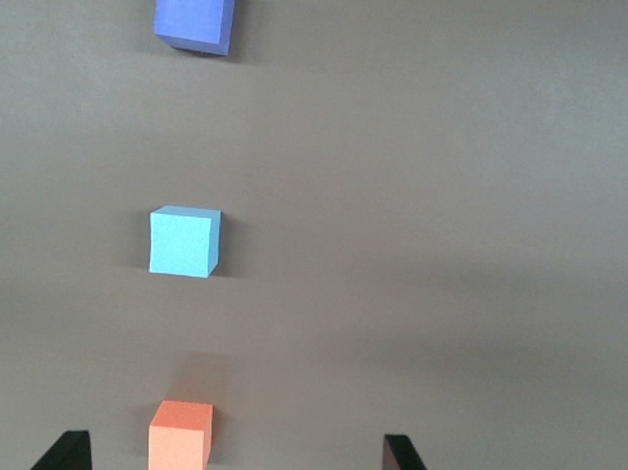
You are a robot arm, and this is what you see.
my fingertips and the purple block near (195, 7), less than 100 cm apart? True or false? True.
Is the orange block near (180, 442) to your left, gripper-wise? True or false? True.
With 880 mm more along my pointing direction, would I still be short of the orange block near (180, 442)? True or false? False.
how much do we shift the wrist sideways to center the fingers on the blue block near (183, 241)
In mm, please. left: 74
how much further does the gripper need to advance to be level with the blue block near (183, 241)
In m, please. 0.325
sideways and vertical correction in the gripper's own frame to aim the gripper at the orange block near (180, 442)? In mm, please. left: 90 and down: 179
